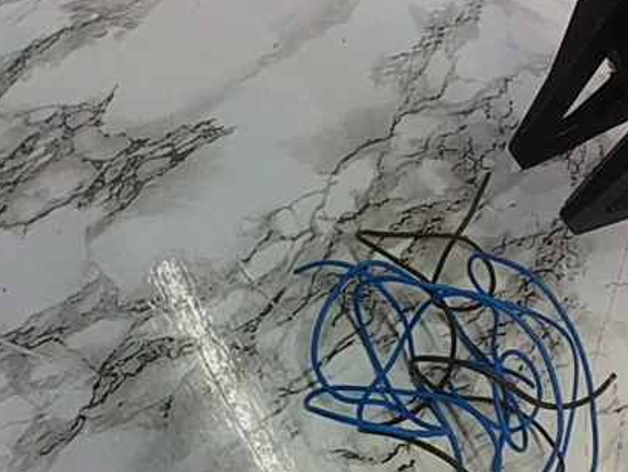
1. What depth would a depth sensor at the camera report for point [364, 323]?
I'd say 18.6 centimetres.
2. What depth would a depth sensor at the camera report for point [157, 389]?
I'd say 16.4 centimetres.
3. What depth would a depth sensor at the camera report for point [407, 166]?
I'd say 21.9 centimetres.
4. What depth would a depth sensor at the camera report for point [158, 126]?
I'd say 20.9 centimetres.
